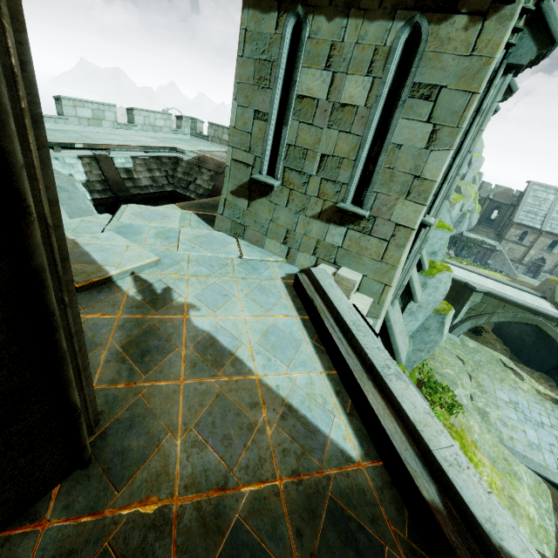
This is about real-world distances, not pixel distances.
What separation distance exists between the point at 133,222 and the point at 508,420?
22855mm

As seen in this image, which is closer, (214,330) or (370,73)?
(214,330)

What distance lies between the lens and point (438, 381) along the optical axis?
1798cm

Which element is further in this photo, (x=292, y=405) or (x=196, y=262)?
(x=196, y=262)

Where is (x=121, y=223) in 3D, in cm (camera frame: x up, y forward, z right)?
(102, 514, -290)

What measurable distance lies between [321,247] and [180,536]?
3949 mm

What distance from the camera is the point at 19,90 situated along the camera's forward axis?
1.00m

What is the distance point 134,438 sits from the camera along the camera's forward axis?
2.09m

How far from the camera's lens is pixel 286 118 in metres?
4.31

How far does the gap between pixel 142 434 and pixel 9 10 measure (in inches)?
94.4

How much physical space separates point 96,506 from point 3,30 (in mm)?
2368

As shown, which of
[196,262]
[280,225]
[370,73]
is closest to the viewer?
[370,73]

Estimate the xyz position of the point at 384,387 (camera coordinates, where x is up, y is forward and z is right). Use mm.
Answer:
(-1021, 2623, 996)

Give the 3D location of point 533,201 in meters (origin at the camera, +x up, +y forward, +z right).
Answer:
(12.17, 44.00, 40.08)

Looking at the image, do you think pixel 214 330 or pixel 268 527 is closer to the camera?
pixel 268 527

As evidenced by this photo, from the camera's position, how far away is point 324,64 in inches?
151

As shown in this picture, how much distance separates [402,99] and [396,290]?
369cm

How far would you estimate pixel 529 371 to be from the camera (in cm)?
2188

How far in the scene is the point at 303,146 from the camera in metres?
4.36

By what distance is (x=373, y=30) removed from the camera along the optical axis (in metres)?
3.44

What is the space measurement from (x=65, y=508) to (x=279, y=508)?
1318mm

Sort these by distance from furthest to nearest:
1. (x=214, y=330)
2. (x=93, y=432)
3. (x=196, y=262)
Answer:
(x=196, y=262) > (x=214, y=330) > (x=93, y=432)

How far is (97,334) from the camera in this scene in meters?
2.85
